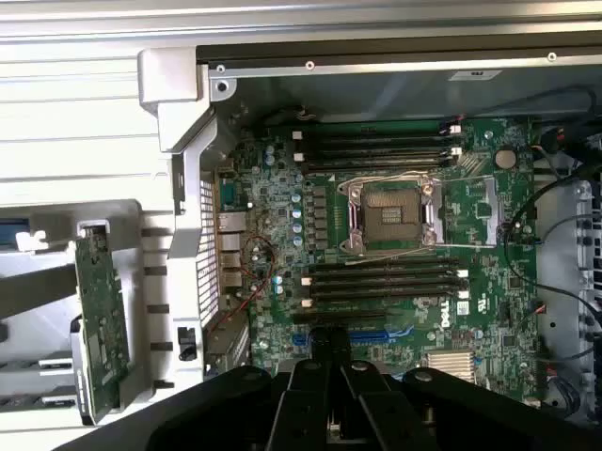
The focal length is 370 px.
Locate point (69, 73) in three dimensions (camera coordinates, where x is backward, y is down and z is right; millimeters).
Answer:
(-369, -158, -233)

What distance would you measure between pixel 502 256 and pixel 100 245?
0.377 m

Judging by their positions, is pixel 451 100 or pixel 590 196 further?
pixel 590 196

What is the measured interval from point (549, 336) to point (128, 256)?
0.428 m

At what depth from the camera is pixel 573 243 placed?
1.170 ft

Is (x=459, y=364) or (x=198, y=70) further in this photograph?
(x=459, y=364)

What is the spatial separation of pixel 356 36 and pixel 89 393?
0.400 metres

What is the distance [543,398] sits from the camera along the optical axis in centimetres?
36.5

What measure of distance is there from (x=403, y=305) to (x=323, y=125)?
0.192 metres

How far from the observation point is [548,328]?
1.190 ft

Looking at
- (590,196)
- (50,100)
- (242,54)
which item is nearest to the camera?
(242,54)

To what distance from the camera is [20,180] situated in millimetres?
373

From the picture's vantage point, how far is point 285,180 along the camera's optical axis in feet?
1.170

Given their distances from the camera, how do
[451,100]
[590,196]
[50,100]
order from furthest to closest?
[50,100] > [590,196] > [451,100]

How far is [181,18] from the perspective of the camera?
1.194ft

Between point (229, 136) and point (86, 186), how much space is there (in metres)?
0.195

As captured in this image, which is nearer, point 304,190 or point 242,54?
point 242,54

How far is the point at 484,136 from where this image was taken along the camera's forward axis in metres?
0.356

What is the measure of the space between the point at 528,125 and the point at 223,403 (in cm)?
38.7

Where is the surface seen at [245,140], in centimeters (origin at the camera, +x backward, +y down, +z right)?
(-35.7, -8.6, -5.2)

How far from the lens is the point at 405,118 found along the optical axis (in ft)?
1.154

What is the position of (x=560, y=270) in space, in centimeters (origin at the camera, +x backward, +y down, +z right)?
(-35.9, 4.0, 25.5)

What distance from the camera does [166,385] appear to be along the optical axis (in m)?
0.379
